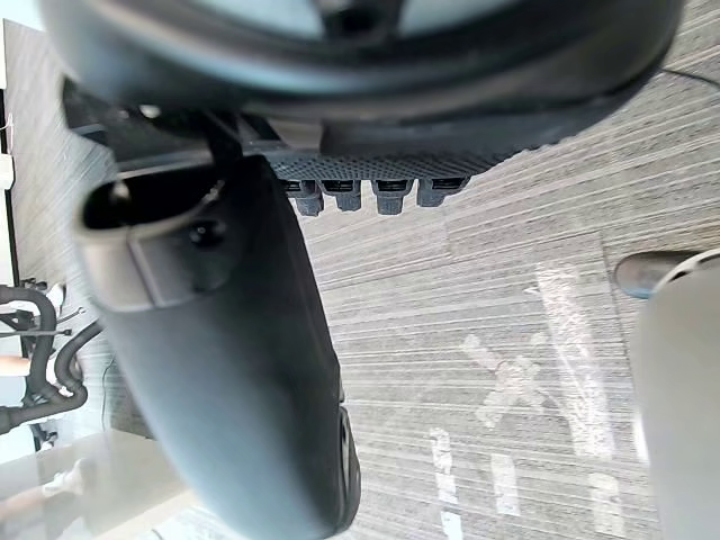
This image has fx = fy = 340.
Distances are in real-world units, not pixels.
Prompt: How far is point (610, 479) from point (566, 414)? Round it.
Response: 0.11 metres

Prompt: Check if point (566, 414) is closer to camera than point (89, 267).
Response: no

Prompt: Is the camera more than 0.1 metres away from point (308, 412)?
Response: no

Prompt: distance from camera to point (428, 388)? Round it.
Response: 0.71 metres

